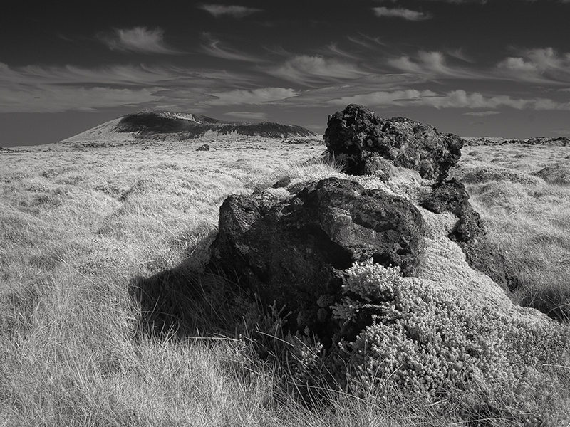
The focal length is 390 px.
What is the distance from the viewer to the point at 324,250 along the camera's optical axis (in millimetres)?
3631

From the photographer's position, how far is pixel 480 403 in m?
2.49

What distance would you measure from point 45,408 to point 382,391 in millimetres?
2308

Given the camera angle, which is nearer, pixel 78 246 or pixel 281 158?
pixel 78 246

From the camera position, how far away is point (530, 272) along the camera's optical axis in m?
5.02

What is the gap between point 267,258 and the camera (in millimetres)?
3898

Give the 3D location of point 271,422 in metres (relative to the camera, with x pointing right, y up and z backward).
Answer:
(-0.09, -1.39, -2.61)

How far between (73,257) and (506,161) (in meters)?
26.9

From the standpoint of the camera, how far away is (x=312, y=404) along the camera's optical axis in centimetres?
275

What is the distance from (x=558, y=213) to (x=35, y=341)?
10.3 metres

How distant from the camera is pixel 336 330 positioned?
323 centimetres

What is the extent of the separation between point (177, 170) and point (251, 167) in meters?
4.06

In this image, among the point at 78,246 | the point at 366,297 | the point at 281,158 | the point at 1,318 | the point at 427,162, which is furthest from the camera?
the point at 281,158

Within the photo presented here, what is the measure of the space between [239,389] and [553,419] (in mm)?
2042

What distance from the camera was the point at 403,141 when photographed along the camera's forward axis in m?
9.55

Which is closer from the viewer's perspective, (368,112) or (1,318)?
(1,318)

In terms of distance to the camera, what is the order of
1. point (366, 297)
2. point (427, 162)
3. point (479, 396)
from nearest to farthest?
1. point (479, 396)
2. point (366, 297)
3. point (427, 162)

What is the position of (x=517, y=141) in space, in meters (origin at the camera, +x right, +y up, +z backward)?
(40.62, 12.63, -67.89)

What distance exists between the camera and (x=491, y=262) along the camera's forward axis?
14.7ft

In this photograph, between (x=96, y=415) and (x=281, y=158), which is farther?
(x=281, y=158)

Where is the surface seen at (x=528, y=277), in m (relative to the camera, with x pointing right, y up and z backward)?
(3.02, -0.79, -4.83)

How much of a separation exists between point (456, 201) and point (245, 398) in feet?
11.9

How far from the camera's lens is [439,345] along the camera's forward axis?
2797mm
